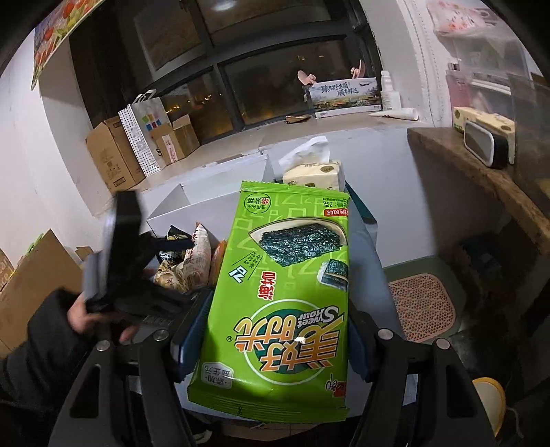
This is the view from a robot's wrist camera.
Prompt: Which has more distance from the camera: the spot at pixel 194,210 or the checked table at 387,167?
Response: I can't see the checked table here.

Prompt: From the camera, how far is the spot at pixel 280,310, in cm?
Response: 9.7 cm.

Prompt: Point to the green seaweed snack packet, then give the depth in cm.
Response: 282,292, 10.2 cm

